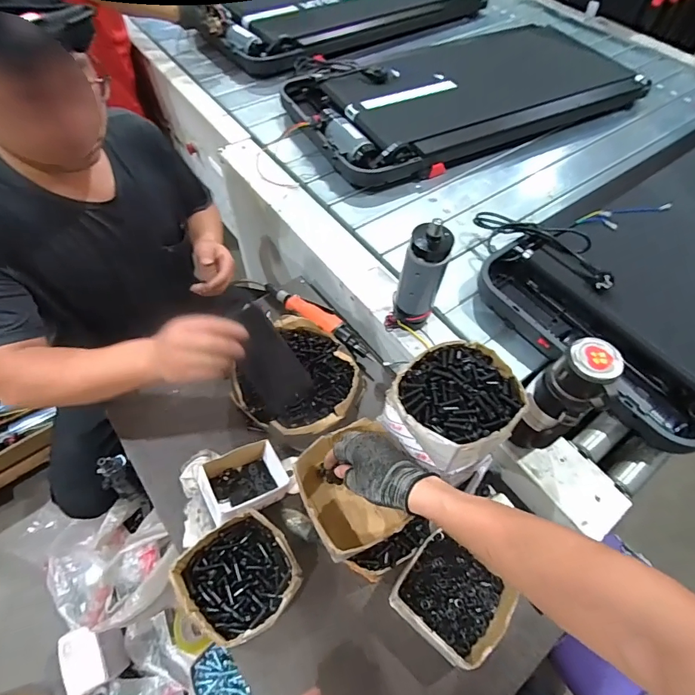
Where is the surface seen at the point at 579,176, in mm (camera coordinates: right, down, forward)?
(594, -438, 1062)

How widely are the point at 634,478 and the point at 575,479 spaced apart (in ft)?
0.309

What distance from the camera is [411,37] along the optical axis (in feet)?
4.903

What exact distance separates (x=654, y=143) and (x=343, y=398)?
113.6 cm

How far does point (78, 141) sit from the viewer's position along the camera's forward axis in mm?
619

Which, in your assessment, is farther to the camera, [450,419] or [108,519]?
[108,519]

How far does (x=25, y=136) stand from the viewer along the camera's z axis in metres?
0.589

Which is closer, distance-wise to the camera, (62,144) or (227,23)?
(62,144)

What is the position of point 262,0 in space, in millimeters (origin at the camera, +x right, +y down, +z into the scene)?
(-275, -1122, 1344)

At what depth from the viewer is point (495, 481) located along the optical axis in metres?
0.742

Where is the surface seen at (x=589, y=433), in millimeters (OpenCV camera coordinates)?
(420, 149, 720)

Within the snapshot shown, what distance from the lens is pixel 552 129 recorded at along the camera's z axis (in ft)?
3.801

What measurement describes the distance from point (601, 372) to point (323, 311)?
51.7 cm

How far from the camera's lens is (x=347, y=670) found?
0.567 meters

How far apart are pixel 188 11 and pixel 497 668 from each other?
1726 millimetres

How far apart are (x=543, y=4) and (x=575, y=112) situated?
809mm

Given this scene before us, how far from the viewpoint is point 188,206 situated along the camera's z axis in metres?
0.936

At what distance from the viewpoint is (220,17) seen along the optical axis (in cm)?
134.0

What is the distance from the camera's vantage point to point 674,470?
158.7 centimetres

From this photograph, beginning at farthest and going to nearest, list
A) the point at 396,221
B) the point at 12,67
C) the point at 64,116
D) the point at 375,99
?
the point at 375,99
the point at 396,221
the point at 64,116
the point at 12,67

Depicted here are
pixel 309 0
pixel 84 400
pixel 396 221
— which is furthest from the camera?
pixel 309 0

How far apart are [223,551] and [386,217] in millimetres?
778

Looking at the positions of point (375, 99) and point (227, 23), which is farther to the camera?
point (227, 23)
